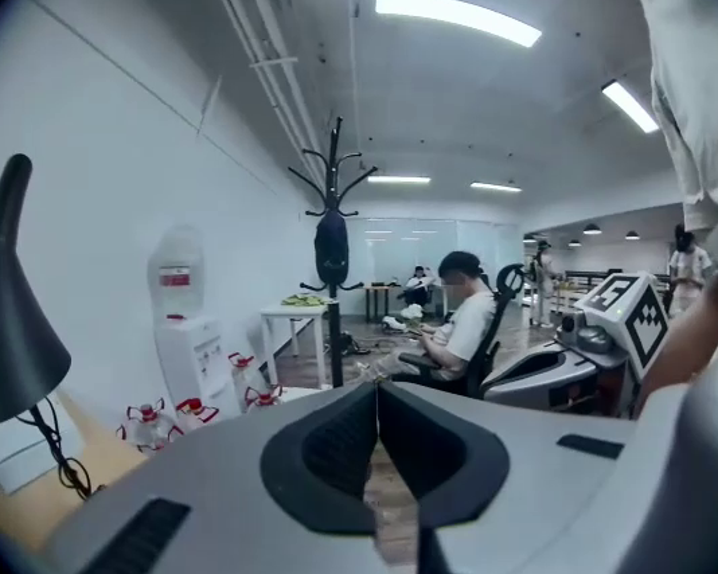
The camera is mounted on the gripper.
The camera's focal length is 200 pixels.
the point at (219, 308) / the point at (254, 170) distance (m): 1.52
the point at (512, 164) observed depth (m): 3.72
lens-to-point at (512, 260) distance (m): 4.15
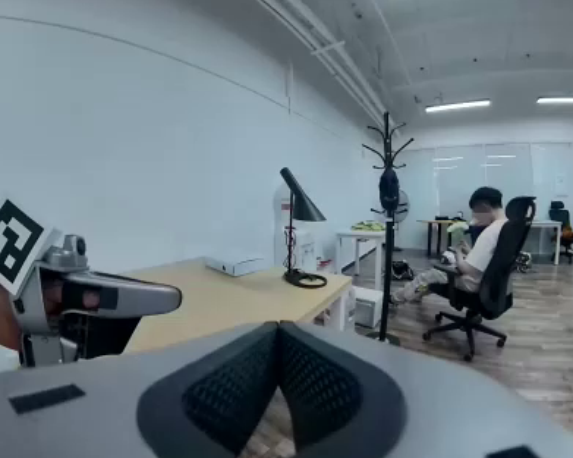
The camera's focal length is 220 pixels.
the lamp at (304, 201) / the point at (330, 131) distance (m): 2.52
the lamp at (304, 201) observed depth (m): 0.93
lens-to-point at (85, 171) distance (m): 0.89
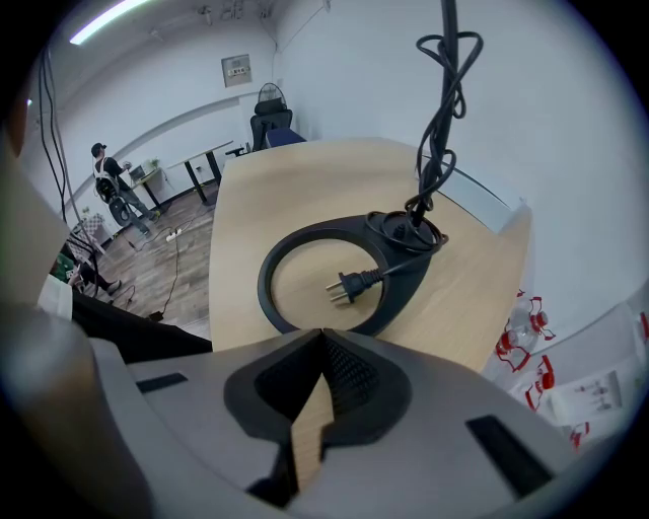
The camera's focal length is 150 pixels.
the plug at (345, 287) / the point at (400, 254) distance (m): 0.07
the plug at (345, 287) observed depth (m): 0.13
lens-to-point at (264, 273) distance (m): 0.15
